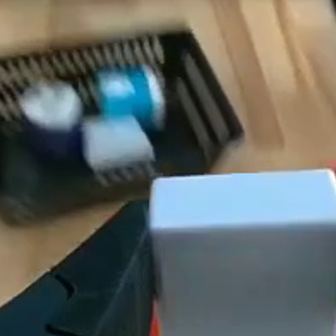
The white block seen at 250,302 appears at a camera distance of 10.4 centimetres.
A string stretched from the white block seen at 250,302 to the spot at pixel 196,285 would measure 1.1 centimetres.
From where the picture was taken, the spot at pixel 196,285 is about 10.2 centimetres away.
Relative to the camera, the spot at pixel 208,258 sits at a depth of 9.8 centimetres.
